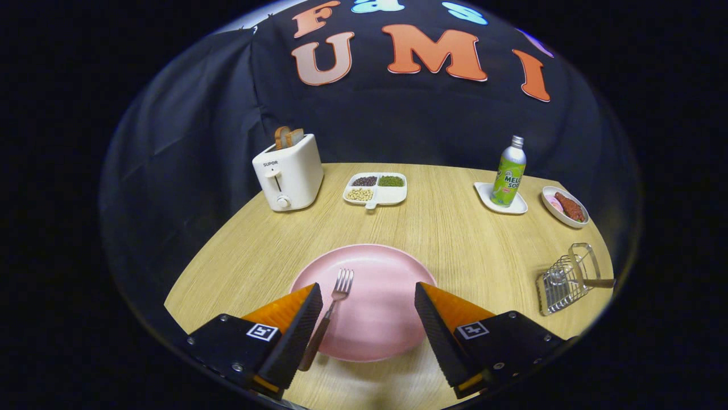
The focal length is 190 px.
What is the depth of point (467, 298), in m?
0.219
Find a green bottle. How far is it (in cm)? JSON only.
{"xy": [509, 173], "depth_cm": 32.0}
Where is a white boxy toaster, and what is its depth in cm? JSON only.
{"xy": [289, 173], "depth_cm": 38.0}
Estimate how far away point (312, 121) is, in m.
0.704
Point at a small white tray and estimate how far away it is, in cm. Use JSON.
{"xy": [517, 207], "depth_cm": 36.7}
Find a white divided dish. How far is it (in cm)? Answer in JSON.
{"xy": [376, 190], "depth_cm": 47.1}
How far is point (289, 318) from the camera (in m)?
0.085
